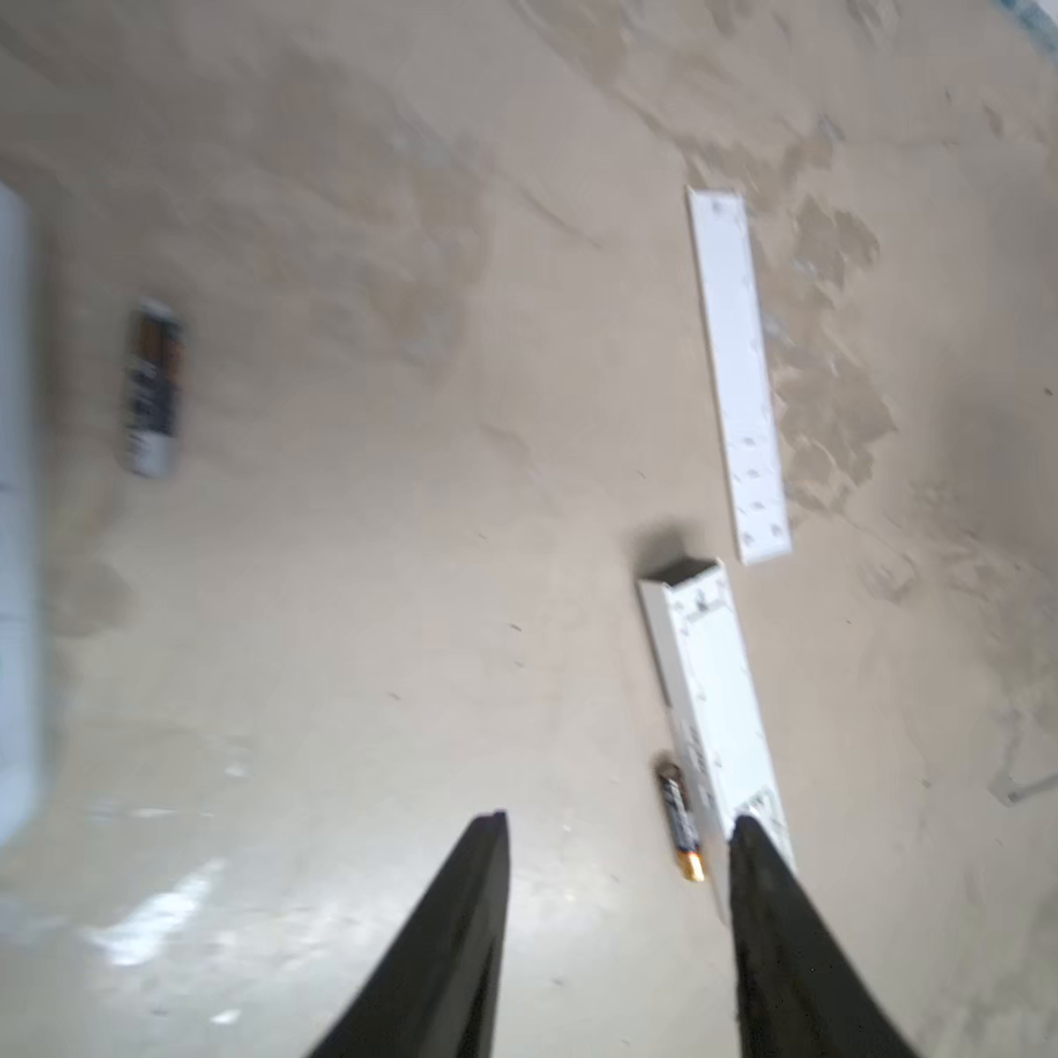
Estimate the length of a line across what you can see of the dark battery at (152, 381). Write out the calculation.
Physical span ~ 4.3 cm
Edge pixels: (147, 476), (158, 302)
Span in pixels = sqrt((158 - 147)**2 + (476 - 302)**2) = 174 px
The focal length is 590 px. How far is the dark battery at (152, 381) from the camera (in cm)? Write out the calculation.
Depth = focal length * physical span / span in pixels = 590 * 4.3 / 174 = 14.6 cm
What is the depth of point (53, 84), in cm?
15.3
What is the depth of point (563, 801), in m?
0.22
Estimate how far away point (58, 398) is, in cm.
15.2
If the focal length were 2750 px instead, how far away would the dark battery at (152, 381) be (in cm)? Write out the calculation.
Depth = focal length * physical span / span in pixels = 2750 * 4.3 / 174 = 68.0 cm
